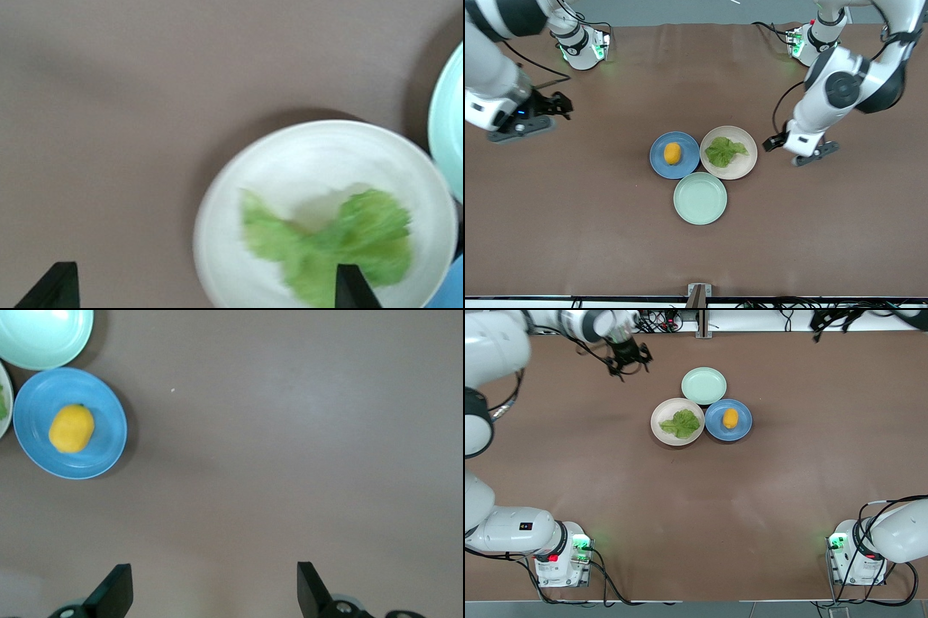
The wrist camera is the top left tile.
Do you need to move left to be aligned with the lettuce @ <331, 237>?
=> no
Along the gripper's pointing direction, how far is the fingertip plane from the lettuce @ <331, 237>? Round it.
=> 23 centimeters
